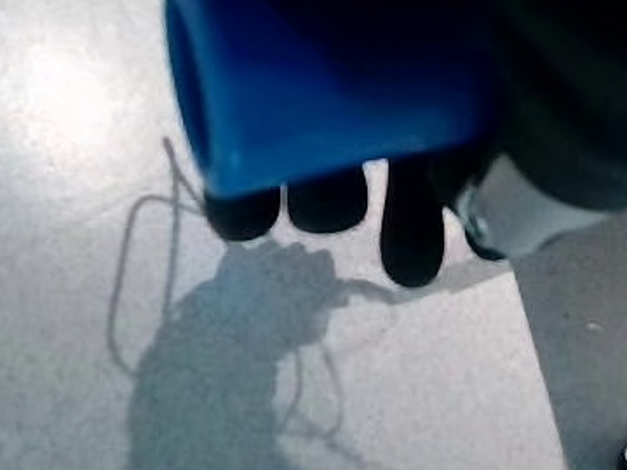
Checking: how far is the surface at (93, 107) from my camera right now?
A. 15.4in B. 160.8in C. 33.6in D. 73.5in
A
Distance between the surface at (492, 54) and the surface at (87, 347) please
A. 26.7in B. 14.0in
B
please estimate depth for the surface at (492, 54)
A. 7.8in B. 5.1in C. 11.8in D. 3.4in
D
How much is the distance from the surface at (533, 324) to the surface at (575, 242)?
A. 3.5in B. 1.9in
A
Looking at this photo, what's the depth of the surface at (533, 324)?
A. 18.5in B. 9.4in C. 4.8in
A
Of the two, the surface at (87, 347) and the surface at (575, 242), which is closest to the camera?
A. the surface at (87, 347) B. the surface at (575, 242)
A
Taking depth into account, what's the distance between the surface at (314, 387) and the surface at (93, 107)?
A. 17.5in B. 9.6in
B
